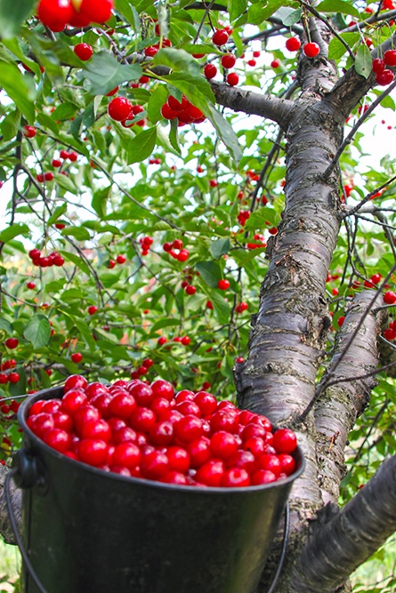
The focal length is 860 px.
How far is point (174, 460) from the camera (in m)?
0.661
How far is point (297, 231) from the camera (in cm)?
102.6
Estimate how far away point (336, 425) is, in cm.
96.3
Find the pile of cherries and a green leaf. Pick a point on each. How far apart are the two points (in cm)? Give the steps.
Pile of cherries: pixel (163, 434), depth ≈ 69.9 cm
Green leaf: pixel (225, 132), depth ≈ 68.7 cm
Difference across the image ≈ 24.8 cm
Depth difference = 69.9 - 68.7 = 1.2 cm
Total distance = √(difference across the image² + depth difference²) = √(24.8² + 1.2²) = 24.8 cm
